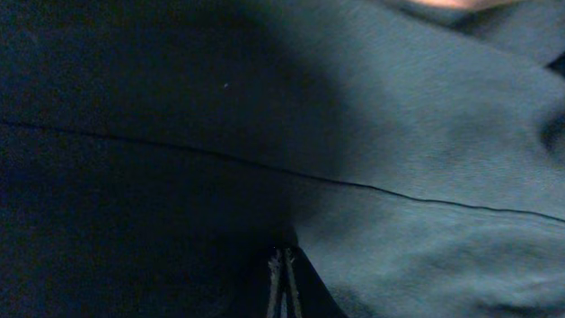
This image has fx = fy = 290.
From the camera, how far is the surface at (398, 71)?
4.2 inches
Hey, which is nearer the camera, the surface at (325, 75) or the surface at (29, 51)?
the surface at (29, 51)
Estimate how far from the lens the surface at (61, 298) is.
3.3 inches
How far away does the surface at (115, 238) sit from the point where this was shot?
3.4 inches
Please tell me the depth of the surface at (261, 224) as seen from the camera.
3.8 inches
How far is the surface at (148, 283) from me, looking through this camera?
3.6 inches
